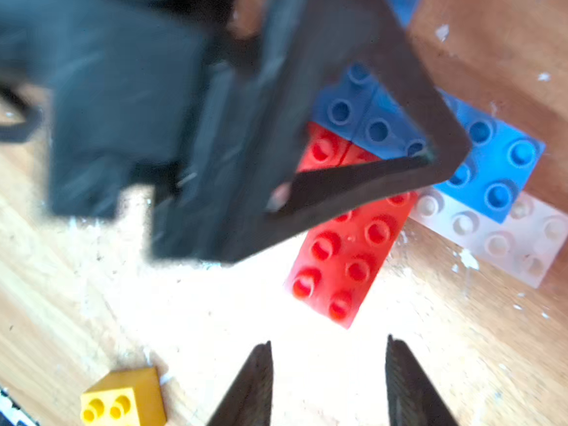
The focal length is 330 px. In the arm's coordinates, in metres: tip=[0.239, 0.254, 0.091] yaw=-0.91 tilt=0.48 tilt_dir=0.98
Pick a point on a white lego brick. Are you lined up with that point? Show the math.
White lego brick: pixel (520, 244)
Spot straight below the gripper: (348, 305)
Gap right in the image ≈ 0.082 m
Gap up in the image ≈ 0.019 m
Image right, in the arm's axes = (cos(yaw), sin(yaw)) = (cos(-0.91), sin(-0.91)) = (0.614, -0.790)
Image up, in the arm's axes = (-sin(yaw), cos(yaw)) = (0.790, 0.614)
Move = gap right × image right + gap up × image up = 0.082 × (0.614, -0.790) + 0.019 × (0.790, 0.614) = (0.065, -0.053) m
Goal = tip + move = (0.239, 0.254) + (0.065, -0.053) = (0.304, 0.201) m
Distance to move = √(0.065² + (-0.053)²) = 0.084 m
Lined up (within 0.02 m)? 0.084 ≥ 0.02, so no
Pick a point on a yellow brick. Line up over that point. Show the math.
Yellow brick: pixel (122, 405)
Spot straight below the gripper: (348, 305)
Gap right in the image ≈ -0.121 m
Gap up in the image ≈ -0.064 m
Image right, in the arm's axes = (cos(yaw), sin(yaw)) = (cos(-0.91), sin(-0.91)) = (0.614, -0.790)
Image up, in the arm's axes = (-sin(yaw), cos(yaw)) = (0.790, 0.614)
Move = gap right × image right + gap up × image up = -0.121 × (0.614, -0.790) + (-0.064) × (0.790, 0.614) = (-0.125, 0.056) m
Goal = tip + move = (0.239, 0.254) + (-0.125, 0.056) = (0.114, 0.310) m
Distance to move = √((-0.125)² + 0.056²) = 0.137 m
Lined up before the move (within 0.02 m)? 0.137 ≥ 0.02, so no
